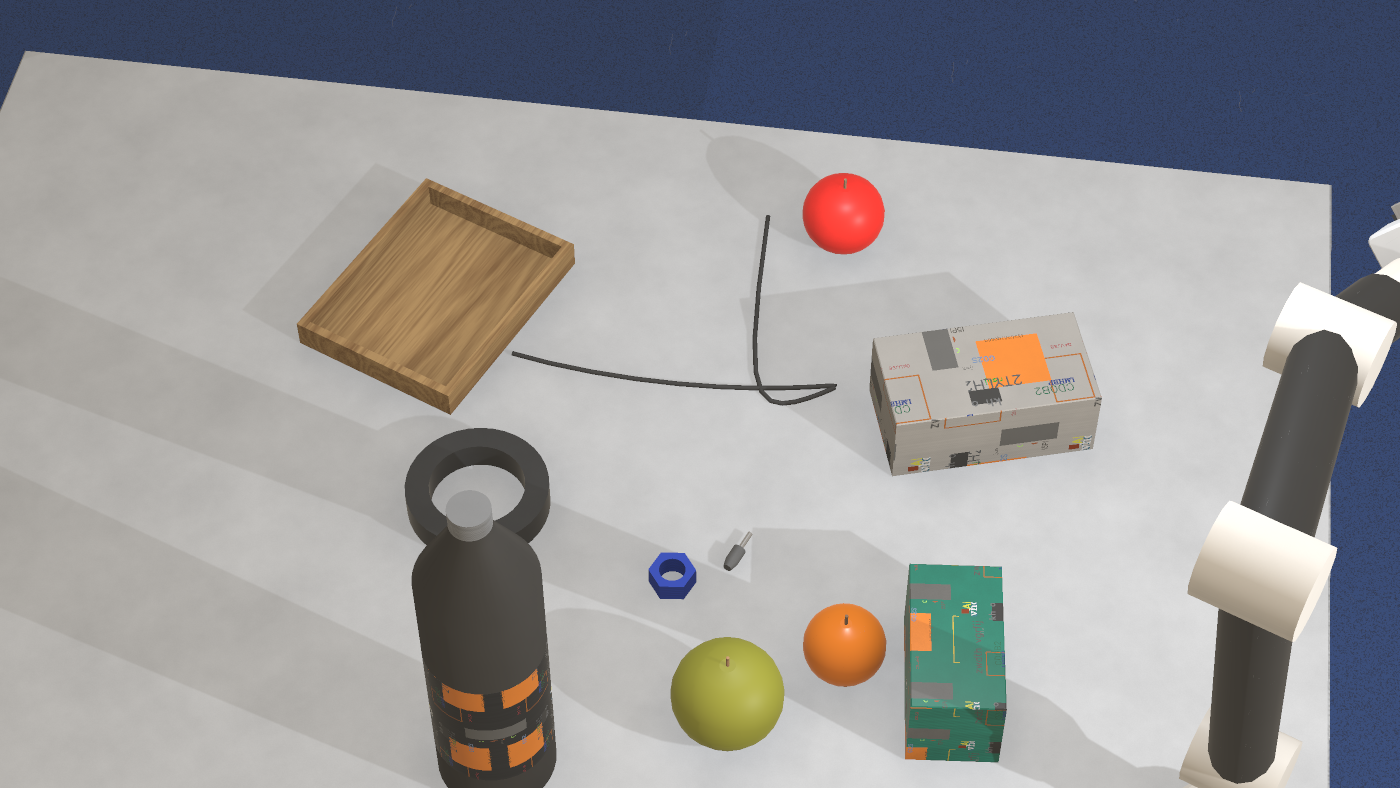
From the camera's point of view, is the surface at 1235,517 or the surface at 215,145 farther away?
The surface at 215,145 is farther.
What depth would a depth sensor at the camera report for the box near 984,393?
About 2.17 m.
Is it the case that the surface at 485,558 is closer to the camera than the surface at 1055,439? Yes or no?
yes
